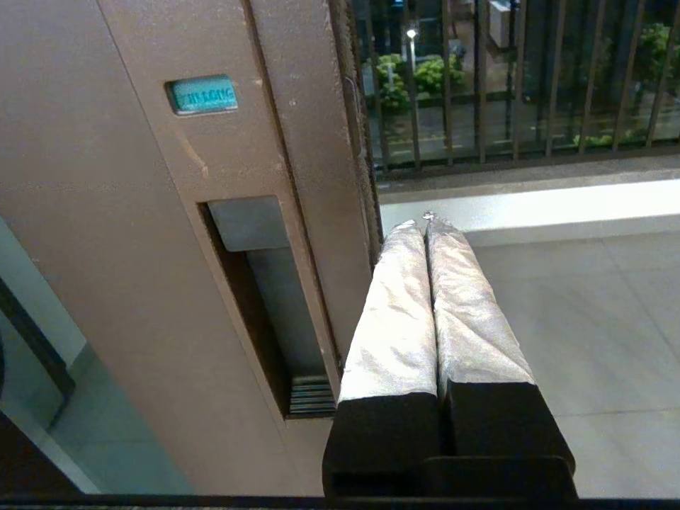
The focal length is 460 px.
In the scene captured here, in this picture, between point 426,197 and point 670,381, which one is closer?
point 670,381

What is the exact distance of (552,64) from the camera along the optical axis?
1587 mm

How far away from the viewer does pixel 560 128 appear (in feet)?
5.619

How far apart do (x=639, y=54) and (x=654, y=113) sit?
0.234 metres

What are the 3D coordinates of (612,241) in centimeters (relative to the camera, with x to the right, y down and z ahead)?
(103.6, -5.0, 165.4)

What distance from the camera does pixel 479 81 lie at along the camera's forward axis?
5.450ft

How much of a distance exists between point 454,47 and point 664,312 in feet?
3.755

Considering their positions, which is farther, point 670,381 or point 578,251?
point 578,251

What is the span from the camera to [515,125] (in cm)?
173.0

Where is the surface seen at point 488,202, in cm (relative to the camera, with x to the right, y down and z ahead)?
(57.4, -20.3, 173.1)

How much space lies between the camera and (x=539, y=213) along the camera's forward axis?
170.6 cm

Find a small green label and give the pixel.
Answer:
(204, 96)

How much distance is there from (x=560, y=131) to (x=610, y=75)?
0.820 ft

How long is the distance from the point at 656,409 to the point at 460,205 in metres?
0.942

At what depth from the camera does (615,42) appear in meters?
1.508

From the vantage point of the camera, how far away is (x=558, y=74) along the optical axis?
1603mm

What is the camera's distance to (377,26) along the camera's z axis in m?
1.599
